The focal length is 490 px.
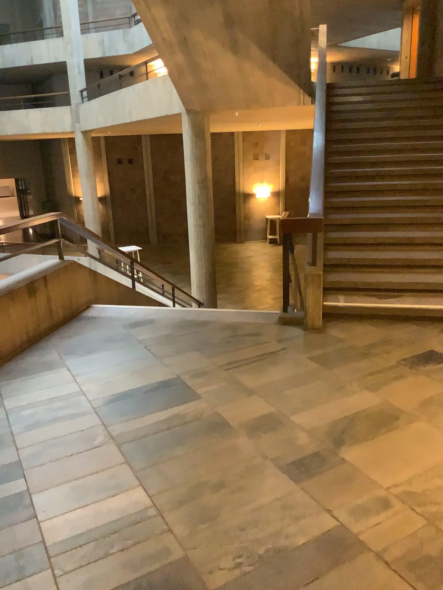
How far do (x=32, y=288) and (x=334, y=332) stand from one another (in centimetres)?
248

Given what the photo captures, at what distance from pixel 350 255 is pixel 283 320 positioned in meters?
1.14

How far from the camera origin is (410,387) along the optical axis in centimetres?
303

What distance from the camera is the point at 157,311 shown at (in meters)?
4.66

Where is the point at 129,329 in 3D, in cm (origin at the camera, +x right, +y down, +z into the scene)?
(-78, 35, 419)

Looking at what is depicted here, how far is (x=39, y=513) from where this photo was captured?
6.78 feet

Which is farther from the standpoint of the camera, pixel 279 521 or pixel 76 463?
pixel 76 463

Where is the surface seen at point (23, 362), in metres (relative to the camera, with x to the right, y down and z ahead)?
(-1.44, 0.54, 3.57)

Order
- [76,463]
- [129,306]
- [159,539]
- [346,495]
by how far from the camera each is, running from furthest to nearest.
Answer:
[129,306], [76,463], [346,495], [159,539]

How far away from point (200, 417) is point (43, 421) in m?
0.89

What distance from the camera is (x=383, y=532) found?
6.28ft

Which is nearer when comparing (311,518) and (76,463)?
(311,518)

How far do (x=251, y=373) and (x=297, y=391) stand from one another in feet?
1.29

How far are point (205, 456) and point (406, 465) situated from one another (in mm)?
953

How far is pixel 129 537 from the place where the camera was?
6.35ft

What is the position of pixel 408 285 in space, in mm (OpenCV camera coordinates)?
(1714, -25, 4473)

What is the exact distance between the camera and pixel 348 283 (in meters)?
4.65

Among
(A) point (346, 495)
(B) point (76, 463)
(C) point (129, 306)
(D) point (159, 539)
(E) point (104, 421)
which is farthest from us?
(C) point (129, 306)

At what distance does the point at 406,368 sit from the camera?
3.30m

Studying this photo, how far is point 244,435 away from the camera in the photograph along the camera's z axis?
260cm

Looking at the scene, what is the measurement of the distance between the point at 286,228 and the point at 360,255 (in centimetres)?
136

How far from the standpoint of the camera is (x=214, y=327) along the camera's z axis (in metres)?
4.23

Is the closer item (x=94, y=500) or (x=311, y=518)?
(x=311, y=518)
